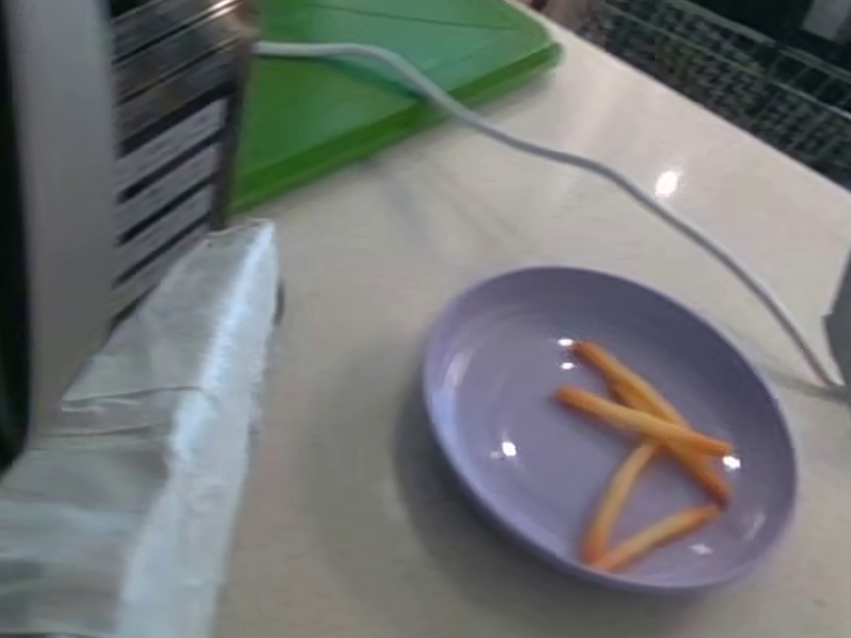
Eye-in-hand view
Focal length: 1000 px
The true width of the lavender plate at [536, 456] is 0.19 m.
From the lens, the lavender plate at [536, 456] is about 0.49 m away.
